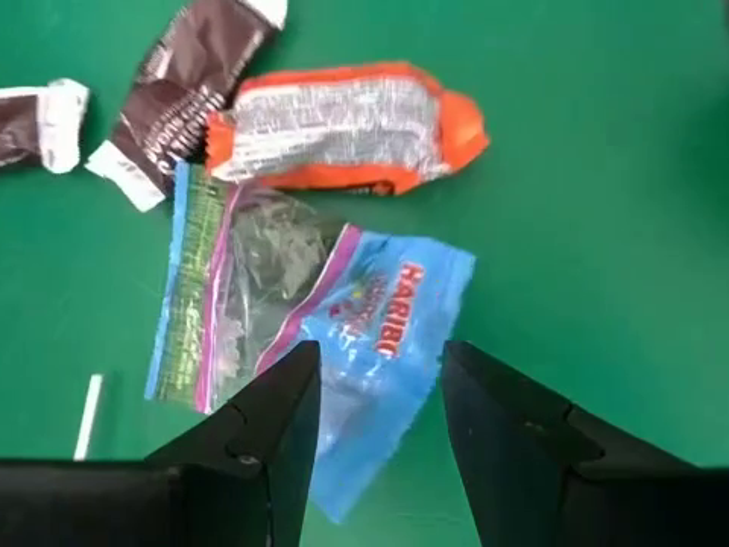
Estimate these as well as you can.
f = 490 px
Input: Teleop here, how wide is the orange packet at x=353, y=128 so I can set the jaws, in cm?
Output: roughly 3.3 cm
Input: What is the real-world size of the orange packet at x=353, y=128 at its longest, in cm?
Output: 7.4 cm, roughly.
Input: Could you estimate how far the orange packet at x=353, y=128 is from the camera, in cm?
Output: I'd estimate 12.4 cm.
